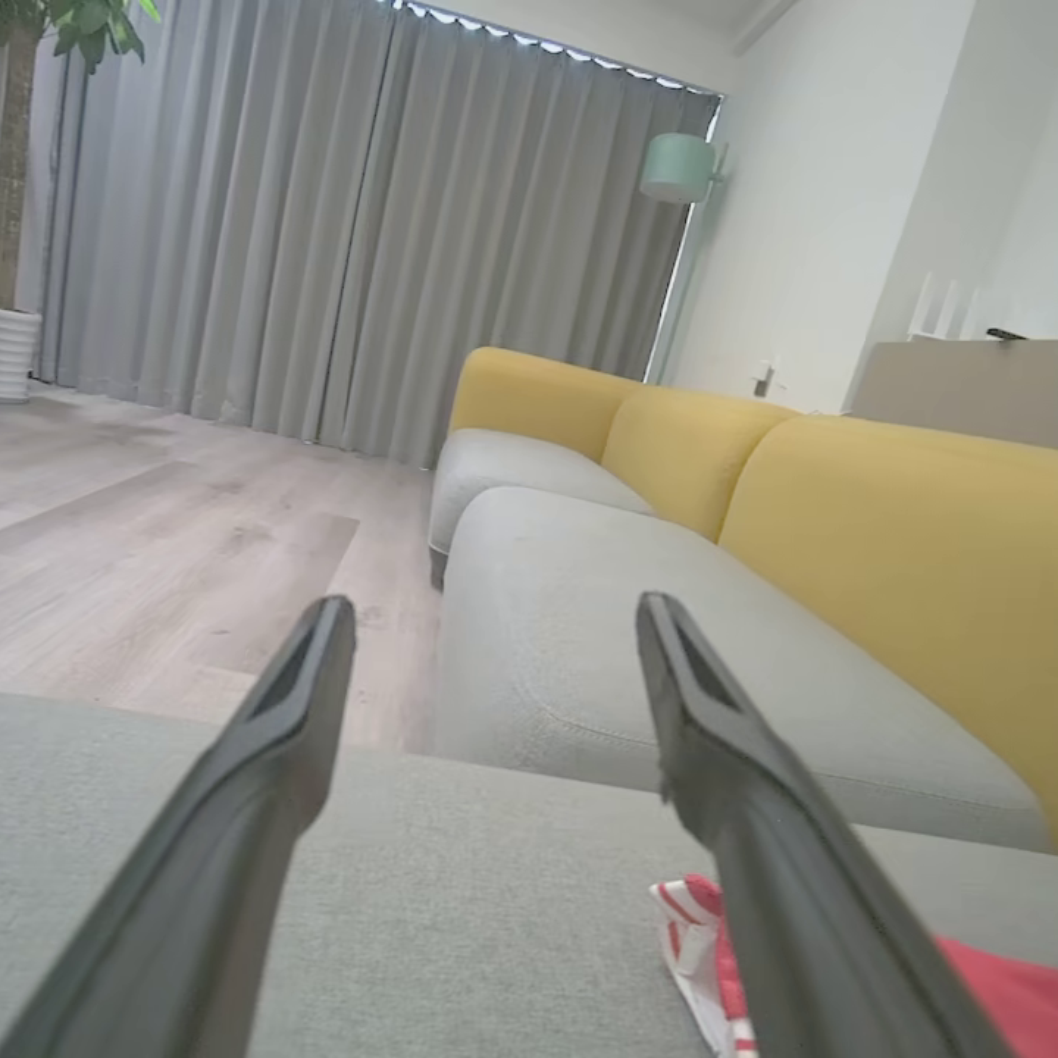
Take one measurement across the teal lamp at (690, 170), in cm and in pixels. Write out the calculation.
True span ≈ 30.2 cm
Edges: (646, 162), (718, 176)
Span in pixels = sqrt((718 - 646)^2 + (176 - 162)^2) = 73 px
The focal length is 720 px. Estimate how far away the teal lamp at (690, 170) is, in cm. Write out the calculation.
Distance = focal length * true span / span in pixels = 720 * 30.2 / 73 = 297.9 cm
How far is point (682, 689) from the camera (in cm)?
8.4
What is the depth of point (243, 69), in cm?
320.1
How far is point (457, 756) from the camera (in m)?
0.701
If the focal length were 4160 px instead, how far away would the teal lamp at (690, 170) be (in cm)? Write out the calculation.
Distance = focal length * true span / span in pixels = 4160 * 30.2 / 73 = 1721.0 cm
